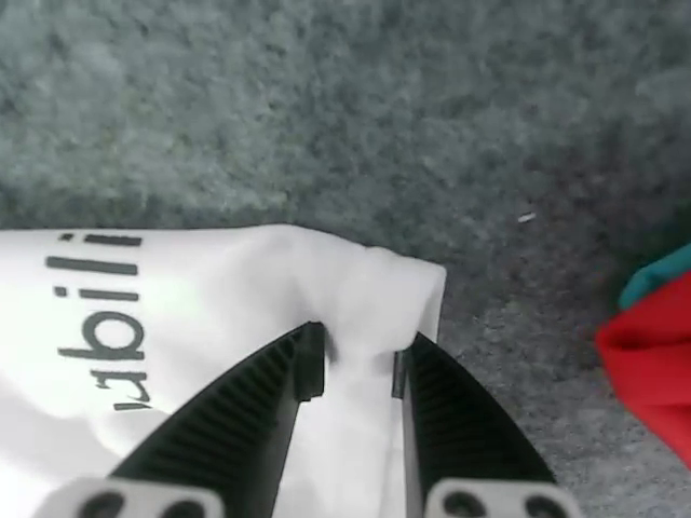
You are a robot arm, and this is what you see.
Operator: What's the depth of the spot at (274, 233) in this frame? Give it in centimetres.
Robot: 11.6
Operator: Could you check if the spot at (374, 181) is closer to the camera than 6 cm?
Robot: no
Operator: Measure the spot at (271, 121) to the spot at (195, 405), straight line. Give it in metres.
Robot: 0.060
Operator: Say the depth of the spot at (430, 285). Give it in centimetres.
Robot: 11.9
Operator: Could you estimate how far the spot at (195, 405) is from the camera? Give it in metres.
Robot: 0.096
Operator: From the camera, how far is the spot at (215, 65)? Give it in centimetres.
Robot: 9.9
